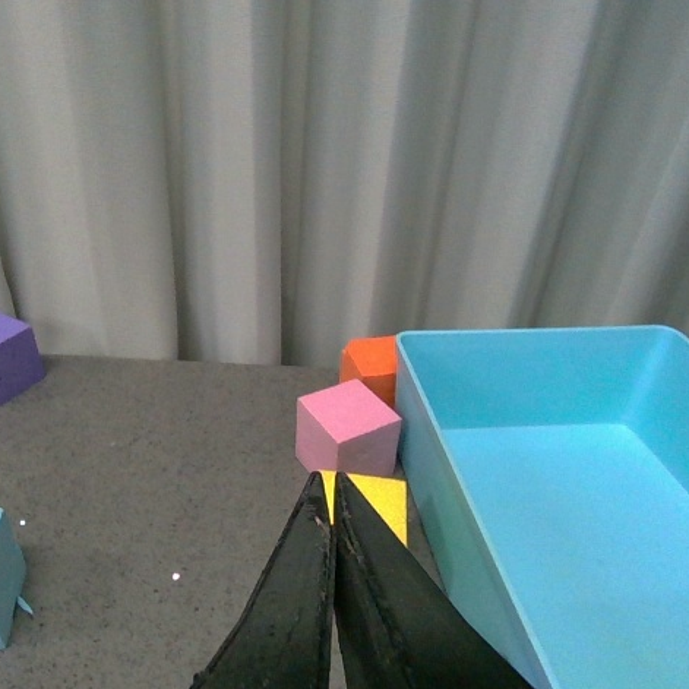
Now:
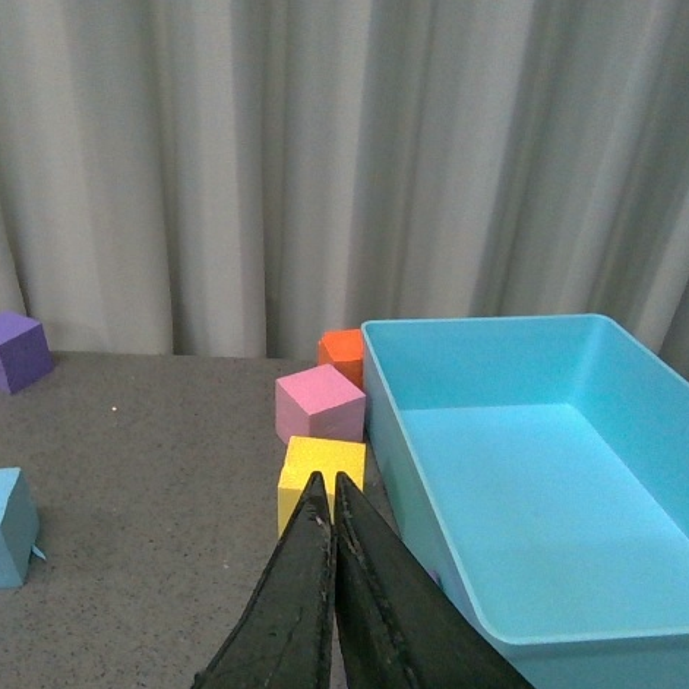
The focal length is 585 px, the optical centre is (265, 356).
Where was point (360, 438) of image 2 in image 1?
[395, 467]
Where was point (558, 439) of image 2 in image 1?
[614, 466]
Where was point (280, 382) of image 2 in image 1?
[302, 401]
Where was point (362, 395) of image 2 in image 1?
[397, 418]
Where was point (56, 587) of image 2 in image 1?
[44, 650]
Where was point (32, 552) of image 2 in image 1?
[17, 605]
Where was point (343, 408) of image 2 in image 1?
[376, 434]
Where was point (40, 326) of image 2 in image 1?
[29, 330]
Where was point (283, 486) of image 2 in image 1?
hidden
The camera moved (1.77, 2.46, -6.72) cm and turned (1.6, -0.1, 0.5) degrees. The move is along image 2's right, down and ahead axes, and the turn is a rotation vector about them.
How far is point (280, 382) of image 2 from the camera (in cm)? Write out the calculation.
In image 1: (302, 401)
Lens distortion: small
Without the rotation = (302, 401) rotated by (-1.6, 0.1, -0.5) degrees = (304, 417)
Disparity in y = 417 − 382 = 35 px
Pixels from centre = 417 − 356 = 61 px
Depth = (focal length × move down − pixels from centre × move ahead) ÷ disparity = (585 × 2.46 − 61 × (-6.72)) ÷ 35 = (1439.1 − (-409.92)) ÷ 35 = 1849.02 ÷ 35 = 52.8 cm
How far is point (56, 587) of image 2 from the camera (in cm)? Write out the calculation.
In image 1: (44, 650)
Lens distortion: small
Without the rotation = (44, 650) rotated by (-1.6, 0.1, -0.5) degrees = (45, 673)
Disparity in y = 673 − 587 = 86 px
Pixels from centre = 673 − 356 = 317 px
Depth = (focal length × move down − pixels from centre × move ahead) ÷ disparity = (585 × 2.46 − 317 × (-6.72)) ÷ 86 = (1439.1 − (-2130.24)) ÷ 86 = 3569.34 ÷ 86 = 41.5 cm
